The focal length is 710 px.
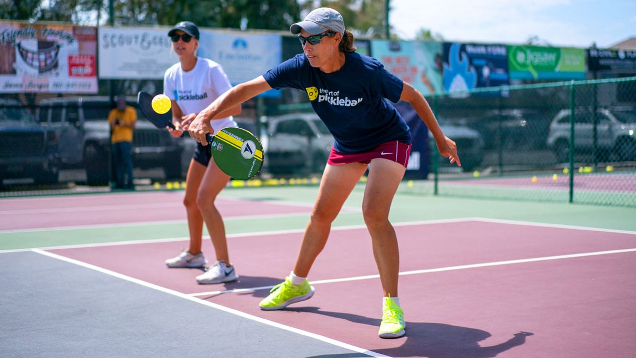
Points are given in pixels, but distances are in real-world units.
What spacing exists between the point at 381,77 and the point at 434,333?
168 cm

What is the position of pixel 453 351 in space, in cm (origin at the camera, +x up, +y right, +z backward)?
(-101, 79, -415)

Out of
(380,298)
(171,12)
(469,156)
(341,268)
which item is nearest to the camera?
(380,298)

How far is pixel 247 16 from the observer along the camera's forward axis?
33625 mm

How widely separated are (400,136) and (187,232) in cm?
546

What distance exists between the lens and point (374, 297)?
18.5ft

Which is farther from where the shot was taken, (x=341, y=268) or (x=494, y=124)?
(x=494, y=124)

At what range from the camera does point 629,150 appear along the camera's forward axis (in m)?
15.8

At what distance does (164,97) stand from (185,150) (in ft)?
39.8

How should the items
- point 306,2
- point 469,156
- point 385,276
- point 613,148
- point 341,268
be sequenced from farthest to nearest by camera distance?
1. point 306,2
2. point 469,156
3. point 613,148
4. point 341,268
5. point 385,276

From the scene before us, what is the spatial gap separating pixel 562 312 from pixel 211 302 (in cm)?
260

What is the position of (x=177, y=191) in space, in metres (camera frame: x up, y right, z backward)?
(-0.31, -3.41, -17.27)

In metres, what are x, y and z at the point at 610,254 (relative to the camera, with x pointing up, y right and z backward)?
(-0.77, 2.97, -7.20)

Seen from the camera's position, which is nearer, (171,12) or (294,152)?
(294,152)

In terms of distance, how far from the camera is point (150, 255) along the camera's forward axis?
7801 mm

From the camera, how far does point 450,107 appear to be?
2158 centimetres

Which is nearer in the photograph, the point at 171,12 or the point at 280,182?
the point at 280,182

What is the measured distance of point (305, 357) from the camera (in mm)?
4043

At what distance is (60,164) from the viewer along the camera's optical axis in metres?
16.4

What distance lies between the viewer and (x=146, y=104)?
6.29m

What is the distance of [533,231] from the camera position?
9.09 metres

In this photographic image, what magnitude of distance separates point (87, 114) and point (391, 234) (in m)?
13.6

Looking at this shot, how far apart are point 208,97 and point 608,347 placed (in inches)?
157
